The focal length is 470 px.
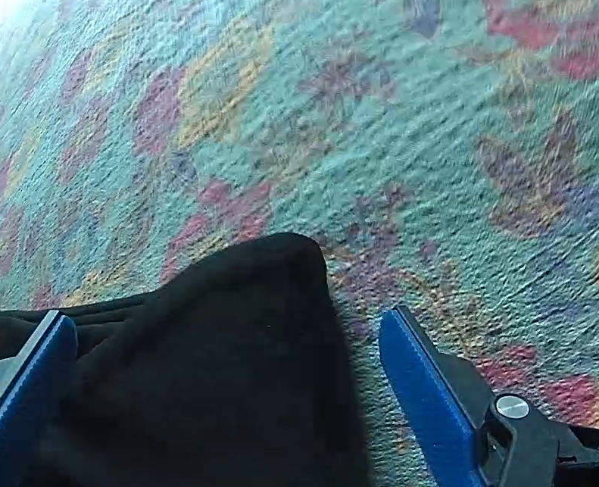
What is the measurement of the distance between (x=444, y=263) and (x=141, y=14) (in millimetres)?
306

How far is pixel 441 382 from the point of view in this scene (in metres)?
0.089

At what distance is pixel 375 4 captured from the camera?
18.6 centimetres

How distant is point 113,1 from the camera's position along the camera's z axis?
37.2 cm

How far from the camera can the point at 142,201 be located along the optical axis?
0.804ft

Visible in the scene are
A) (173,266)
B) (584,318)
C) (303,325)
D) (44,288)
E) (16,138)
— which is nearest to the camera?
(584,318)

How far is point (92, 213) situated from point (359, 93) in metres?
0.185

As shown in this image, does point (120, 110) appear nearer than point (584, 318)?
No

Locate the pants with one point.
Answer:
(198, 428)

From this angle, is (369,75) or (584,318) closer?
(584,318)

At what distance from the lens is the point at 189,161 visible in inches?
9.07

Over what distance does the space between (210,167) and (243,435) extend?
12.6 centimetres

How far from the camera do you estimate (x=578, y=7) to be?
131 millimetres

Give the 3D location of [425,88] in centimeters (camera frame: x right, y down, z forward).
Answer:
(4.8, -5.6, 16.4)

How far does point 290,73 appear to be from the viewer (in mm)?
205

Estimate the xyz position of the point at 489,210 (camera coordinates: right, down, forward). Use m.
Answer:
(0.061, -0.009, 0.140)

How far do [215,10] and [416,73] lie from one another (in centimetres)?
15.4

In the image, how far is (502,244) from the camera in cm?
13.5
